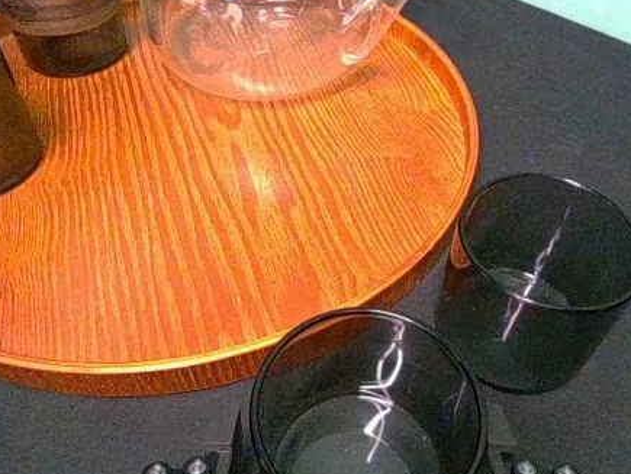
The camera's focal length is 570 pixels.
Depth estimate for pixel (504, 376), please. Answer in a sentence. From the lens, pixel (504, 376) is about 21.1 cm away.
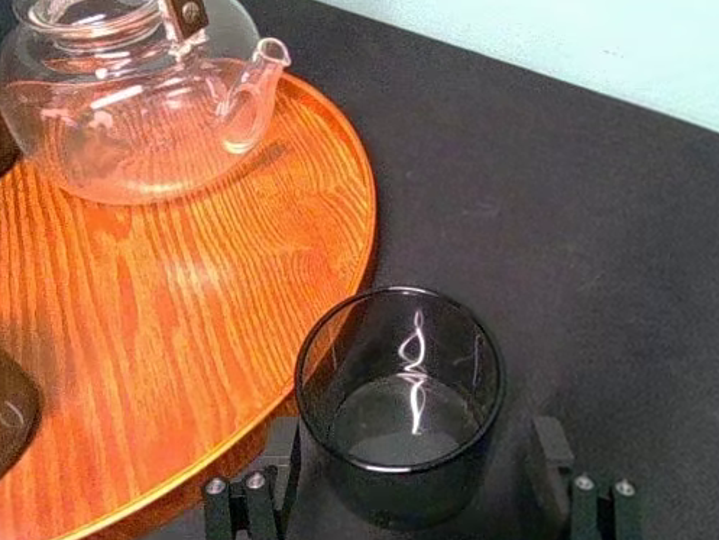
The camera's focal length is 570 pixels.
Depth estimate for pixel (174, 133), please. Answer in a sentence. From the lens, pixel (174, 133) is about 28.5 cm away.
